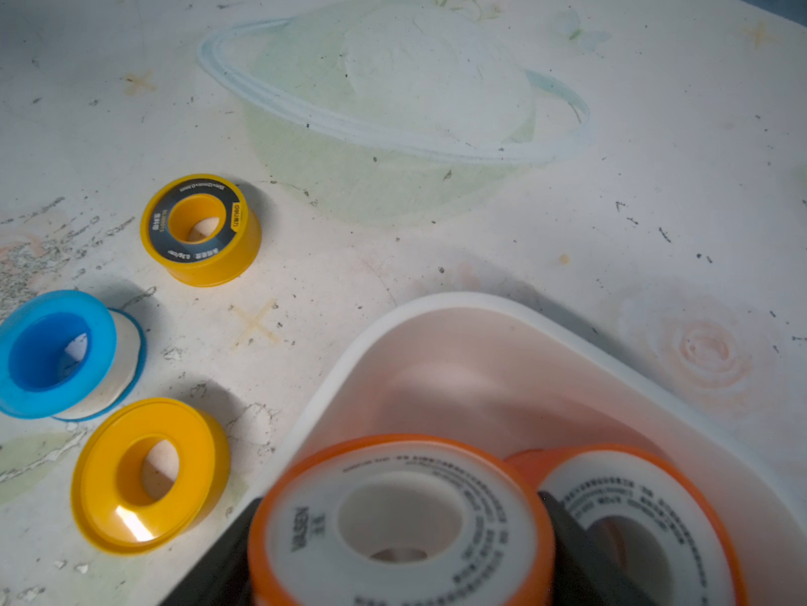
Distance from the fingertips to the orange-rimmed spool seen at [491, 525]: 35mm.
